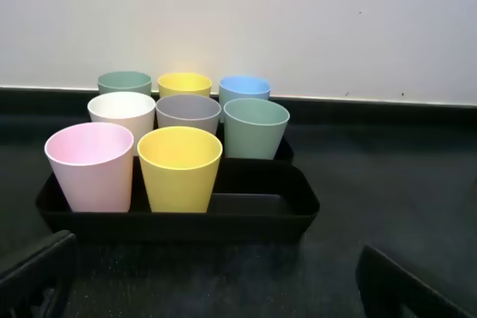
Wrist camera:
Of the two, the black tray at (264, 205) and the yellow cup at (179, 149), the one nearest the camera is the yellow cup.
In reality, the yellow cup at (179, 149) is 6.4 cm wide.
